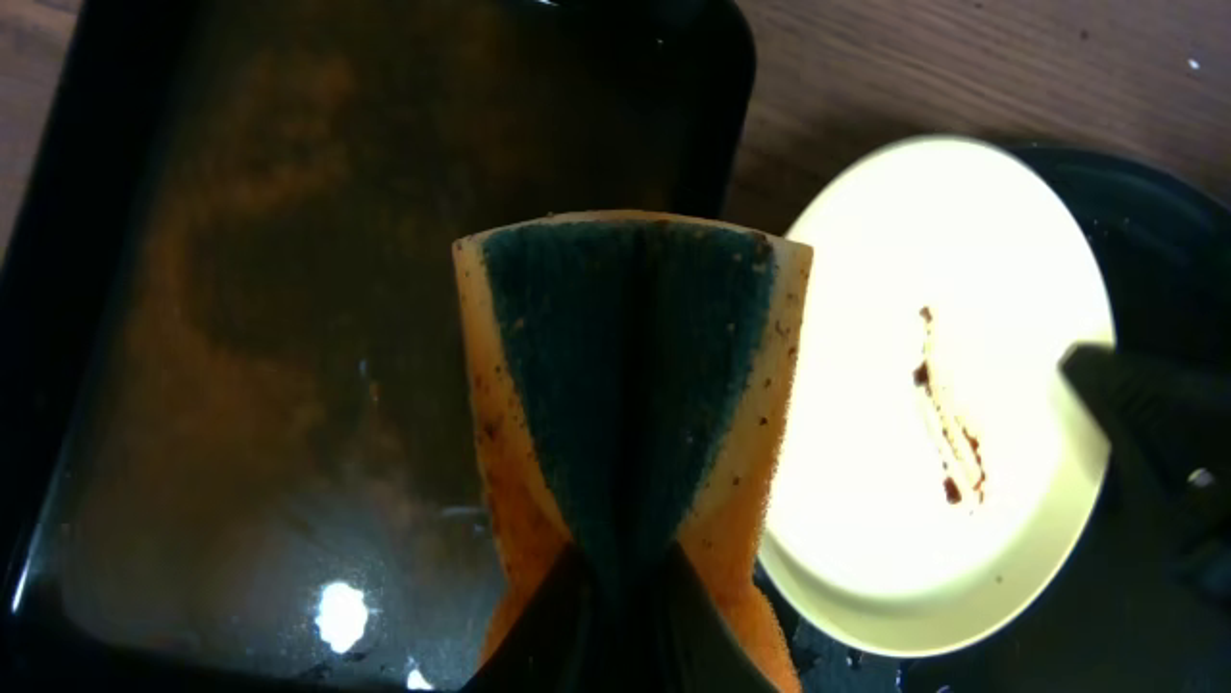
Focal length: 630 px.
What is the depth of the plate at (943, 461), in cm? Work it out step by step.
Physical size ≈ 19.5 cm
Edges: (920, 656), (967, 140)
Size in pixels = √((967 − 920)² + (656 − 140)²) = 518 px
Distance from the camera = focal length × physical size ÷ size in pixels = 630 × 19.5 ÷ 518 = 23.7 cm
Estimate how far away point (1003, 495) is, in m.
0.257
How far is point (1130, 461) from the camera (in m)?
0.238
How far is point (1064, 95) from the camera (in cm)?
27.4
